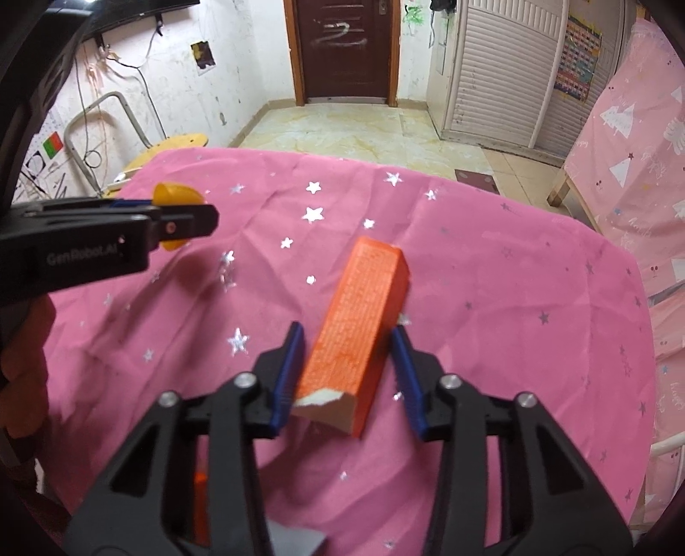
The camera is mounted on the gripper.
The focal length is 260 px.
### What distance separates pixel (258, 344) from the camera?
126 mm from the camera.

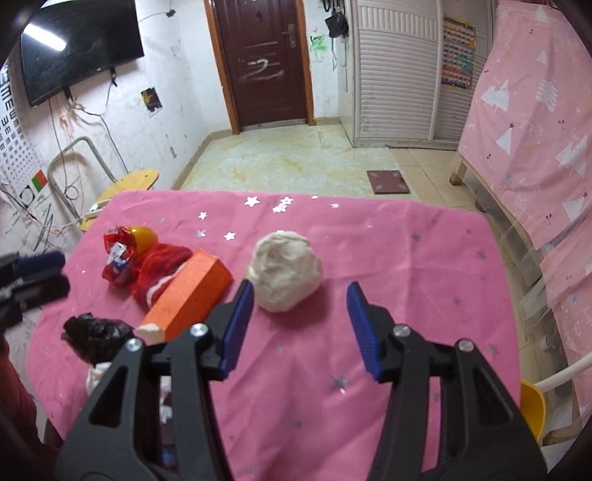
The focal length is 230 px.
### What distance separates pixel (174, 335) from the camera?
135 mm from the camera.

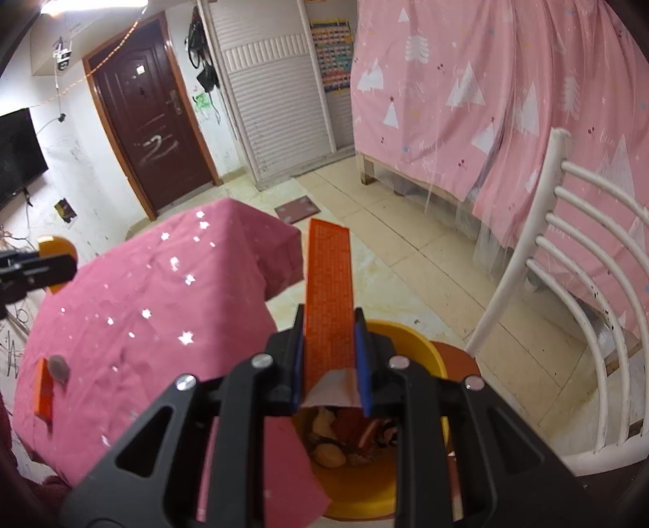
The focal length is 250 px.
### What distance separates pixel (228, 156) from the camera?
2263 mm from the camera.

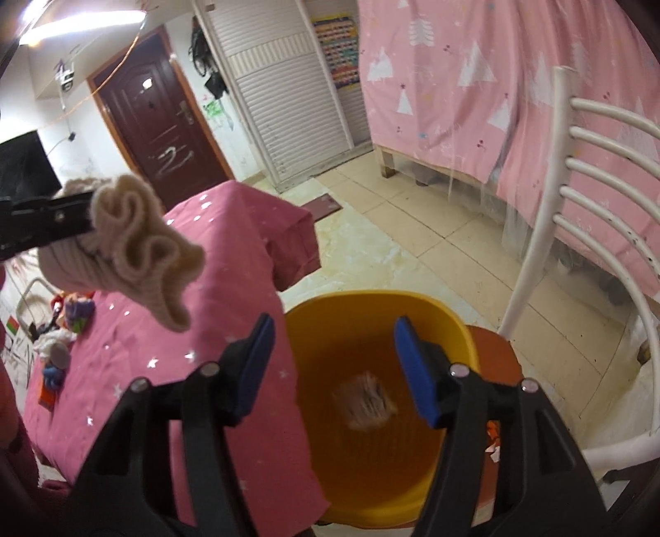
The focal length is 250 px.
### What distance separates pixel (366, 312) from the camera?
282 mm from the camera.

